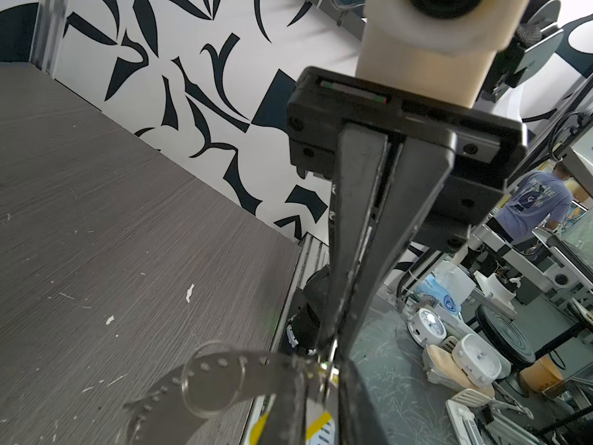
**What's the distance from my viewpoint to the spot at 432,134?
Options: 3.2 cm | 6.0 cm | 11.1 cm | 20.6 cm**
11.1 cm

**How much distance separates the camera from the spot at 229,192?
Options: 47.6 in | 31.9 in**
31.9 in

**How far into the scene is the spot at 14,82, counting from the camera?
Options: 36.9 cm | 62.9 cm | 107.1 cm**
62.9 cm

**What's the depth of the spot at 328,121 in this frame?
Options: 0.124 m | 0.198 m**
0.124 m

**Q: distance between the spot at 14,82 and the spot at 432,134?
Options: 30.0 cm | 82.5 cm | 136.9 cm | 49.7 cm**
82.5 cm

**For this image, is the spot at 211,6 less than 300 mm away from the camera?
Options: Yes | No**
No

